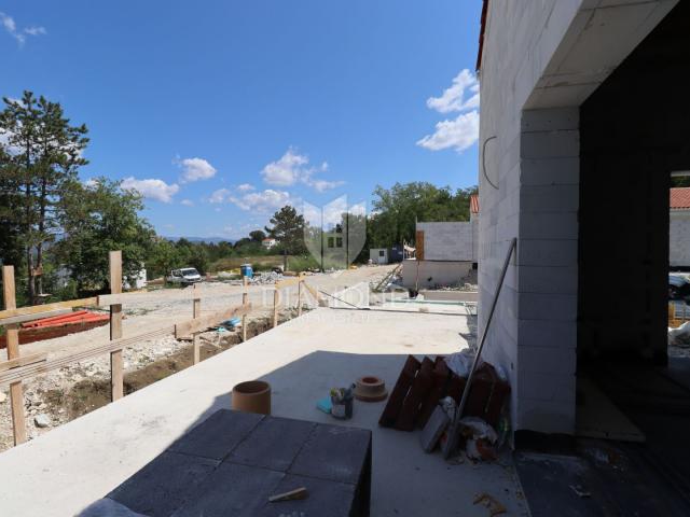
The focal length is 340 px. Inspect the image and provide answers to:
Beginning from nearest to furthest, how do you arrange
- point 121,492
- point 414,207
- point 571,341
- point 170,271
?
point 121,492 < point 571,341 < point 170,271 < point 414,207

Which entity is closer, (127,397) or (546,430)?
(546,430)

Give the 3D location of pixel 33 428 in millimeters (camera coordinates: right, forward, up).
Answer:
(-4884, 5254, -2670)

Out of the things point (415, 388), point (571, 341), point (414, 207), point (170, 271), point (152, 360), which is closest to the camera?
point (571, 341)

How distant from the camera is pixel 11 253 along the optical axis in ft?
53.1

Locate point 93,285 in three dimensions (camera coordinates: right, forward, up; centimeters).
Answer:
(-1498, 2001, -165)

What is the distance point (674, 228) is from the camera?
16322mm

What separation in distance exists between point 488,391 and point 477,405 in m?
0.14

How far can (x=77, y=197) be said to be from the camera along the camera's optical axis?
57.1ft

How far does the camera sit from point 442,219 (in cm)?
4463

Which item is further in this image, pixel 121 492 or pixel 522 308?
pixel 522 308

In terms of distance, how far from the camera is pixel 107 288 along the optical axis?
21001 mm

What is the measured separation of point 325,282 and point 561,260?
1748 centimetres

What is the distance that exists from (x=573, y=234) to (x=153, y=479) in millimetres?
2760

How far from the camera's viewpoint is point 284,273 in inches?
1134

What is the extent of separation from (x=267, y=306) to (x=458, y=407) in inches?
236

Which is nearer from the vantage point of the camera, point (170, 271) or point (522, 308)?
point (522, 308)

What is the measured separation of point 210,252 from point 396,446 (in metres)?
45.4

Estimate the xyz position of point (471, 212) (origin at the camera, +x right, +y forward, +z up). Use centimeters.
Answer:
(685, 1883, 247)

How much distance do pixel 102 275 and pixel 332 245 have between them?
13.6 metres

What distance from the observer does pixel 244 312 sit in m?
6.84

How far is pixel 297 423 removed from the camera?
204cm

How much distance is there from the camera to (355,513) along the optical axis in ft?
4.68
